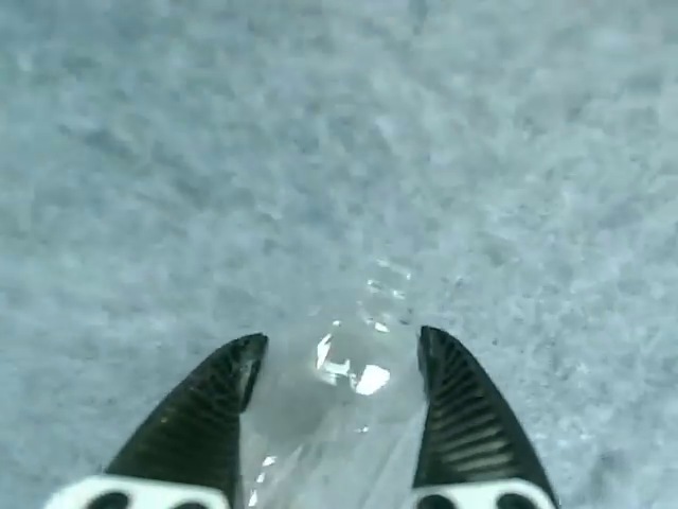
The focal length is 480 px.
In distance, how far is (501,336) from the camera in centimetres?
13.9

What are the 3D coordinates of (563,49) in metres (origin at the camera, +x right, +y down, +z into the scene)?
(0.051, -0.050, 0.116)

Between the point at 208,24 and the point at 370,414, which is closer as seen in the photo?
the point at 208,24

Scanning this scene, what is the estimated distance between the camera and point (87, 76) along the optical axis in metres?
0.113

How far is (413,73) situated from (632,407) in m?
0.122

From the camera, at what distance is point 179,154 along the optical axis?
119 mm

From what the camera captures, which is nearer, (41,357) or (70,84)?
(70,84)

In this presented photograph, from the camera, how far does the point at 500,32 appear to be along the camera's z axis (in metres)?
0.114

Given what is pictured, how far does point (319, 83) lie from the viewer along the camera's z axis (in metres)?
0.115

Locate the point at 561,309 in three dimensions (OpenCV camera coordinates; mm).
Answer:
(60, 15, 138)

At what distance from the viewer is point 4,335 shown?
132 mm

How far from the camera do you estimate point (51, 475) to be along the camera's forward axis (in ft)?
0.483

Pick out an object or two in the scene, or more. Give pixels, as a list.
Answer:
- clear bottle (340, 397)

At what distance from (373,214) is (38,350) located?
0.330ft

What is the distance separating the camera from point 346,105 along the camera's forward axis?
11.7 cm

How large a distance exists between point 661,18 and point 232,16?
10.3 centimetres

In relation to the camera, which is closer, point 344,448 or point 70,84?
point 70,84
